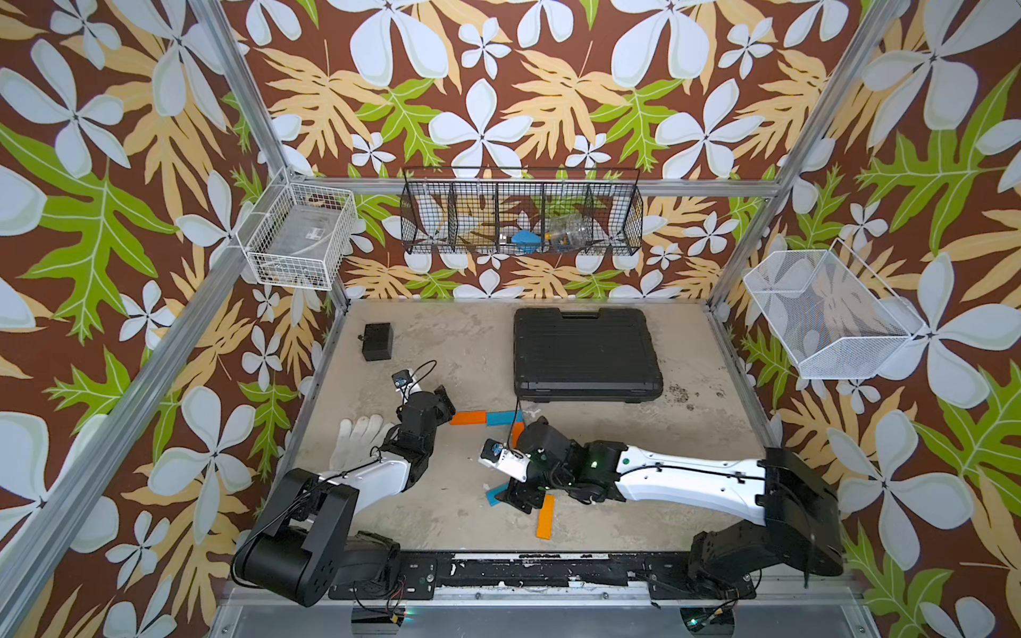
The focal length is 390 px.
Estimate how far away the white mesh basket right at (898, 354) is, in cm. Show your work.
Actual span ≈ 13.1 cm
Opposite edges: (870, 380), (926, 327)
Apparent span = sqrt((926 - 870)^2 + (380 - 327)^2) = 77 px
Distance from the camera = focal length * actual span / apparent span = 390 * 13.1 / 77 = 66.4 cm
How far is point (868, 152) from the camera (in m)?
0.74
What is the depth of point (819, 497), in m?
0.47
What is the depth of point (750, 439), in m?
0.95
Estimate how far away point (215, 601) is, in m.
0.72
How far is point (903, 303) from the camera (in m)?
0.66
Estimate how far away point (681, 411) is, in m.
1.00
